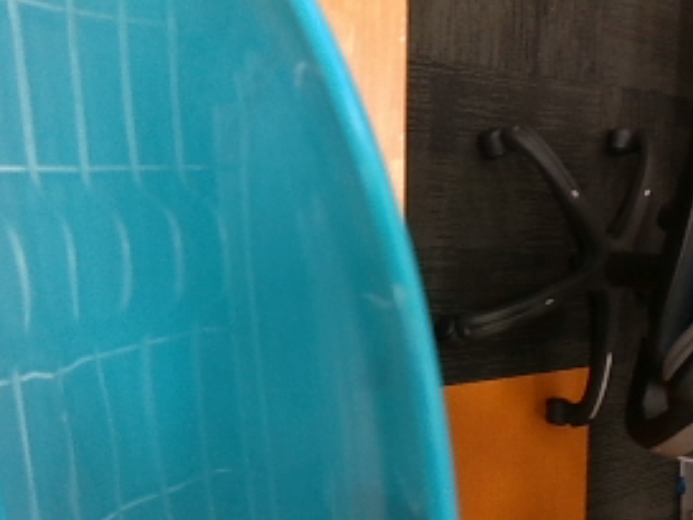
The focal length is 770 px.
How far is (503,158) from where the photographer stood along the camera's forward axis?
1467 millimetres

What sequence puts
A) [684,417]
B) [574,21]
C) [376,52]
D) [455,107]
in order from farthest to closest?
[574,21] → [455,107] → [684,417] → [376,52]

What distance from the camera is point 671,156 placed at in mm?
1739

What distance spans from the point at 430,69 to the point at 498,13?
0.200m

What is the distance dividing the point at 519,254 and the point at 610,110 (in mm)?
392

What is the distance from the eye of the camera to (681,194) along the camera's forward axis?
1113 mm

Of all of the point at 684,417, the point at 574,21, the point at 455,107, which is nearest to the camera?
the point at 684,417

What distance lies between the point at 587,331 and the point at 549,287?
29.3 cm

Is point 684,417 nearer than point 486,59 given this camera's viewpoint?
Yes

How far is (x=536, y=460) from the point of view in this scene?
1571 millimetres

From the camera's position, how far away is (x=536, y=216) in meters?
1.525

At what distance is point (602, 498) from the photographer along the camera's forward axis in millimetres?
1687

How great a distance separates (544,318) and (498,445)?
0.270 metres

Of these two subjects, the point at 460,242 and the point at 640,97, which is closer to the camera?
the point at 460,242

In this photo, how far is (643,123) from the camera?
168.1 centimetres

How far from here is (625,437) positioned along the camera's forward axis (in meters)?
1.719

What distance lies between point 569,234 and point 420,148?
419 millimetres

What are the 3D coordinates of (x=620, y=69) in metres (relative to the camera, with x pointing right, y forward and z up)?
(0.580, 1.635, 0.403)

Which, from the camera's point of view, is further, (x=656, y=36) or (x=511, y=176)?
(x=656, y=36)

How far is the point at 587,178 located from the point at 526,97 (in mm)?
233

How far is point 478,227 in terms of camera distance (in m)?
1.447

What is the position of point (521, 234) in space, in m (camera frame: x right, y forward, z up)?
(0.343, 1.505, 0.050)

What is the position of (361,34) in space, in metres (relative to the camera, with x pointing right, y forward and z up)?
(0.009, 0.462, 0.133)
